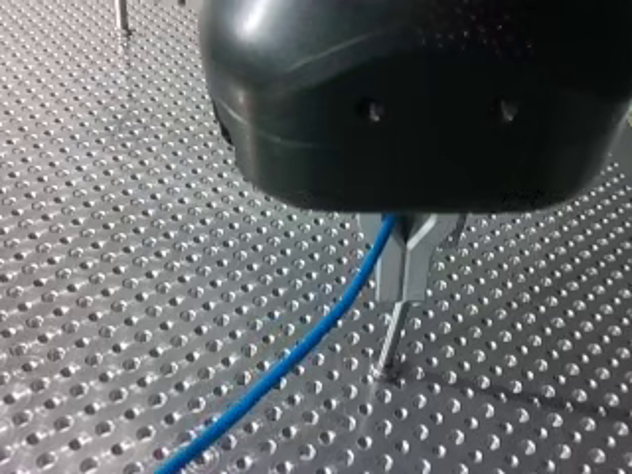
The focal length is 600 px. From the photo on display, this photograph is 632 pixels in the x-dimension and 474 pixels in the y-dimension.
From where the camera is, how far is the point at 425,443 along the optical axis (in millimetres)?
315

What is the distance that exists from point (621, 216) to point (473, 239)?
6.05 inches

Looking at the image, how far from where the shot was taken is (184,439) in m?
0.305

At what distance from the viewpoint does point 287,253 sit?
1.387 feet

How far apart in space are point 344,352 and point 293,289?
0.060 m

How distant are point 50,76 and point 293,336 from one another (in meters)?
0.369

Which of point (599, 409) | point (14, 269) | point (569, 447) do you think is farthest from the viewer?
point (14, 269)

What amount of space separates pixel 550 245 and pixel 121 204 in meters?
0.324

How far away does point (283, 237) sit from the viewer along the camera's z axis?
0.431 meters

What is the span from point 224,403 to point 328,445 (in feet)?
0.196

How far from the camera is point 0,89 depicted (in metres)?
0.539

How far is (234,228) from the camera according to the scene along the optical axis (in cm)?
43.8

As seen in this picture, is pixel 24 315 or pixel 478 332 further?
pixel 478 332

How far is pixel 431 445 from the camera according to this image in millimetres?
314

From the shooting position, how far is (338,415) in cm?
32.2

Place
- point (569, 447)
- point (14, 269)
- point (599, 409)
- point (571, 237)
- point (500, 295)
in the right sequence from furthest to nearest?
point (571, 237) → point (500, 295) → point (14, 269) → point (599, 409) → point (569, 447)

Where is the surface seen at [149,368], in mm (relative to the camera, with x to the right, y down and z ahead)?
(-91, 72, 333)

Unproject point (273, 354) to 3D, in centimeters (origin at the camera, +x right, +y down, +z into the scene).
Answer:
(-2.5, 6.8, 34.9)

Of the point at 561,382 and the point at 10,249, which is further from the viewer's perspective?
the point at 10,249

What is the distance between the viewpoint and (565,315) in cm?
40.3

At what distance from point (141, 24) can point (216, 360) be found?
473 millimetres

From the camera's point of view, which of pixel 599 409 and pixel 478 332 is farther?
pixel 478 332

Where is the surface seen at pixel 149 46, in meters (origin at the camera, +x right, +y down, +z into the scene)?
(-0.171, -0.196, 0.642)
